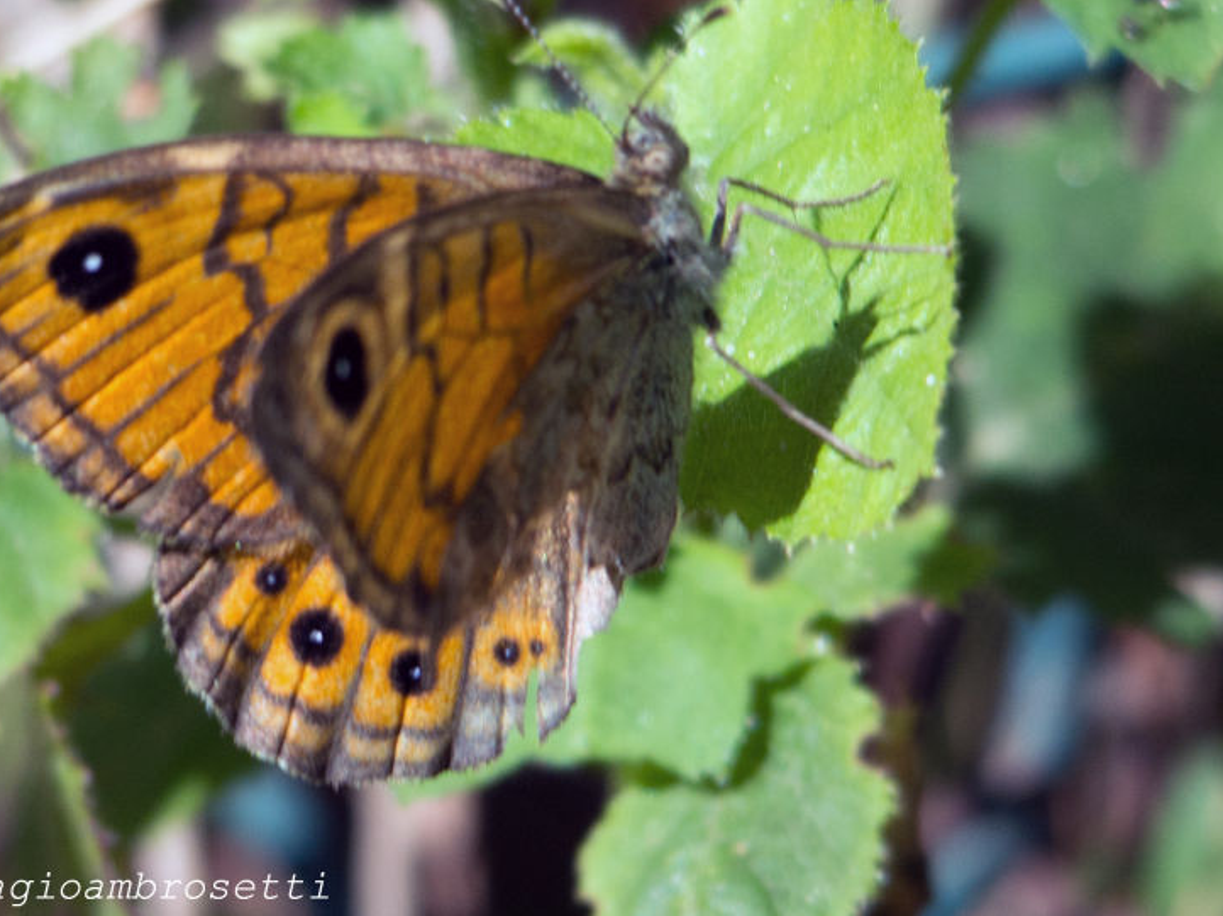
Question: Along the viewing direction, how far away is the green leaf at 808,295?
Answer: Approximately 8.8 cm.

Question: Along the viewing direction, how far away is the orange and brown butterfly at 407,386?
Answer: Approximately 8.2 cm.

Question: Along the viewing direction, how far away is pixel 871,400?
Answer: Approximately 8.4 cm.

